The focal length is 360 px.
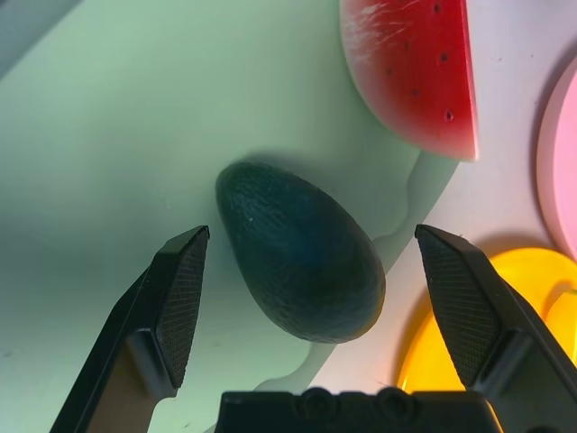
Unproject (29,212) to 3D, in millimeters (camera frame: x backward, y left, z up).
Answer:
(-155, 113, 2)

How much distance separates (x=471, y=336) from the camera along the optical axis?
88 millimetres

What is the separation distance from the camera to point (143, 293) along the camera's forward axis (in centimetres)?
8.7

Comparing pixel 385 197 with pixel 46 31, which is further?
pixel 385 197

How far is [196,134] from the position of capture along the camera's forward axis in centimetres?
17.7

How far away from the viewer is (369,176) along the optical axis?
0.688ft

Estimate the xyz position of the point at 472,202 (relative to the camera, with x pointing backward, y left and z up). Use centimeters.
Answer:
(-23.6, -12.7, 0.9)

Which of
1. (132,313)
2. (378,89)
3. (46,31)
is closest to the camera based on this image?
(132,313)

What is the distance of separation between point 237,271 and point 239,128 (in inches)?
2.93

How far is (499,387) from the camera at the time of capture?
0.08m

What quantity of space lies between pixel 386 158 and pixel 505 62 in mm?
118

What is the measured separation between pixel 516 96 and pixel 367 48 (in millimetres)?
125

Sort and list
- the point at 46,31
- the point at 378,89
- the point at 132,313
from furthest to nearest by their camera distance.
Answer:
the point at 378,89 > the point at 46,31 > the point at 132,313

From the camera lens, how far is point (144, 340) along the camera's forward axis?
7.8cm

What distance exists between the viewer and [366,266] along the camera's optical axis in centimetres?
15.4

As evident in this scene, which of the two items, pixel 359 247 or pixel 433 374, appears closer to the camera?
pixel 359 247

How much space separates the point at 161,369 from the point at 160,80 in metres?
0.14

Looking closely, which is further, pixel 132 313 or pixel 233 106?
pixel 233 106

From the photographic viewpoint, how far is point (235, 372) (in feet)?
0.63

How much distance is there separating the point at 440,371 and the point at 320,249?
14.9cm

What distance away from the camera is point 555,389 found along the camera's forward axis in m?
0.07

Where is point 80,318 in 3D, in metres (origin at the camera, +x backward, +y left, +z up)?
(-0.165, 0.095, -0.048)

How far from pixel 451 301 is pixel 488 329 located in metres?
0.02
